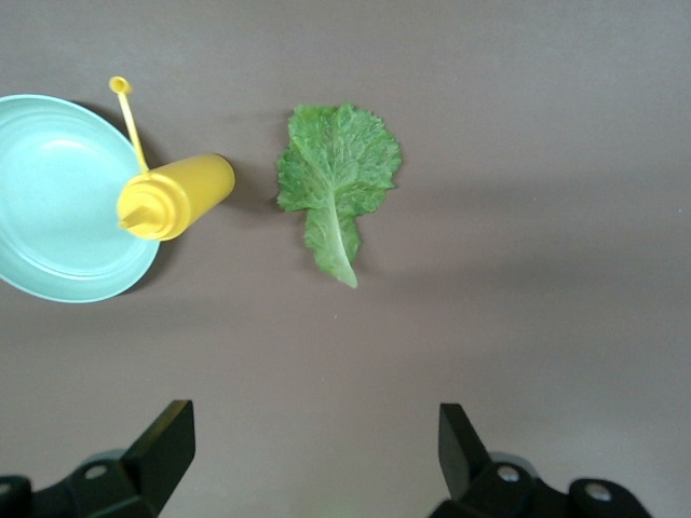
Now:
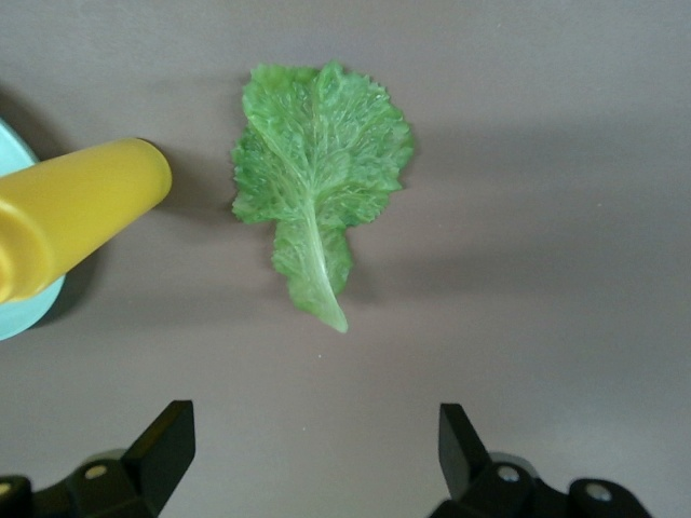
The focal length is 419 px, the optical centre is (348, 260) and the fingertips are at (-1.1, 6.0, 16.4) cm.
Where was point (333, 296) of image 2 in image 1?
[347, 261]
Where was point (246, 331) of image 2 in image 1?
[281, 296]
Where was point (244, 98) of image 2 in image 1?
[289, 126]
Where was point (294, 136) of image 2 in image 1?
[321, 150]
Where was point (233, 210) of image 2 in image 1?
[278, 202]
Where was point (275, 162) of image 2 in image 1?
[307, 169]
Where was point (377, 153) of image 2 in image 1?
[376, 162]
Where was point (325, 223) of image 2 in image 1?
[341, 211]
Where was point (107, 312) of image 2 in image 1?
[180, 281]
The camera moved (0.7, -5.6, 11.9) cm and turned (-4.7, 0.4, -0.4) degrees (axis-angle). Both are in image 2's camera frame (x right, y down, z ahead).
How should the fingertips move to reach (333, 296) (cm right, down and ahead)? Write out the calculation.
In image 1: (347, 261)
Lens distortion: small
With the camera's turn undone = (347, 261) rotated by (4.7, -0.4, 0.4) degrees = (344, 227)
Parallax in y = 227 - 296 = -69 px
Pixels from centre = 227 - 260 = -33 px
Depth = (focal length * move down - pixels from centre * move ahead) / parallax = (419 * (-5.6) - (-33) * 11.9) / (-69) = (-2346.4 - (-392.7)) / (-69) = -1953.7 / (-69) = 28.3 cm
Right of the camera = (x - centre x) * depth / focal length = (333 - 348) * 28.3 / 419 = -1.0 cm
Down from the camera = (y - centre y) * depth / focal length = (296 - 260) * 28.3 / 419 = 2.4 cm
From the fingertips = (right, down, depth) - fingertips = (-1.0, 2.4, 28.3) - (-1.1, 6.0, 16.4) = (0.1, -3.6, 11.9) cm
If I closed now, would that point be between the fingertips? no
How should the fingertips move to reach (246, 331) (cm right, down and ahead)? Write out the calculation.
In image 1: (281, 296)
Lens distortion: small
With the camera's turn undone = (281, 296) rotated by (4.7, -0.4, 0.4) degrees = (278, 261)
Parallax in y = 261 - 331 = -70 px
Pixels from centre = 261 - 260 = 1 px
Depth = (focal length * move down - pixels from centre * move ahead) / parallax = (419 * (-5.6) - 1 * 11.9) / (-70) = (-2346.4 - 11.9) / (-70) = -2358.3 / (-70) = 33.7 cm
Right of the camera = (x - centre x) * depth / focal length = (246 - 348) * 33.7 / 419 = -8.2 cm
Down from the camera = (y - centre y) * depth / focal length = (331 - 260) * 33.7 / 419 = 5.7 cm
From the fingertips = (right, down, depth) - fingertips = (-8.2, 5.7, 33.7) - (-1.1, 6.0, 16.4) = (-7.1, -0.3, 17.3) cm
If I closed now, would that point be between the fingertips? no
